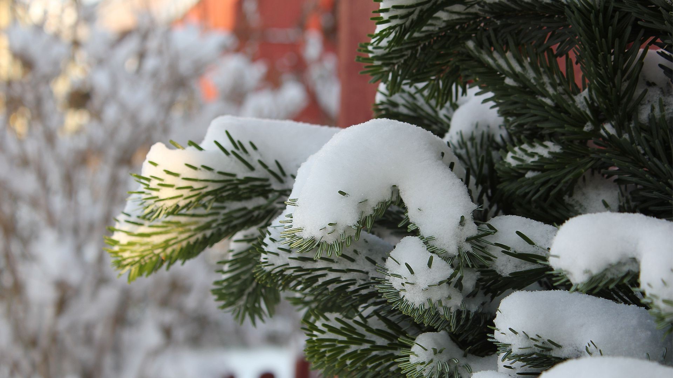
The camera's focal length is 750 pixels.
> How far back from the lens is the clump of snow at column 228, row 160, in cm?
around 52.9 centimeters
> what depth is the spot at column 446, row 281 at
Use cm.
around 42.3 centimeters
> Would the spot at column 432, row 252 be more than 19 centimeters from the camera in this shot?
yes
